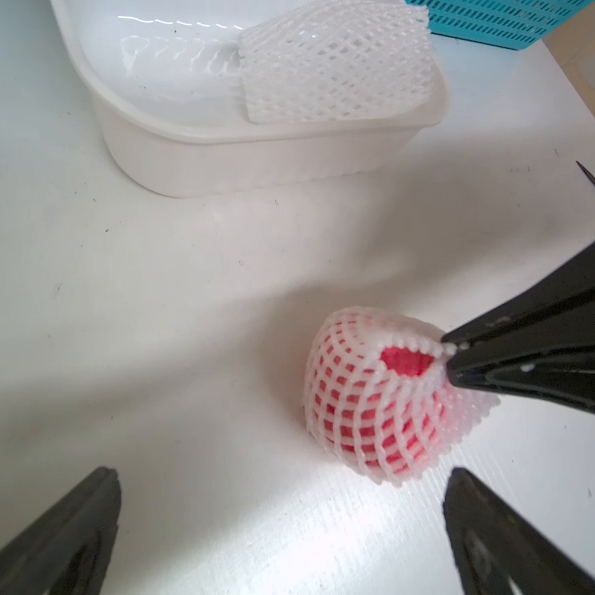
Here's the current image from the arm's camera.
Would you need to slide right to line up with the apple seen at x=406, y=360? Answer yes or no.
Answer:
yes
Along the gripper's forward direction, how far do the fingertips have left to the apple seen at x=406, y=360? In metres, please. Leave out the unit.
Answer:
0.058
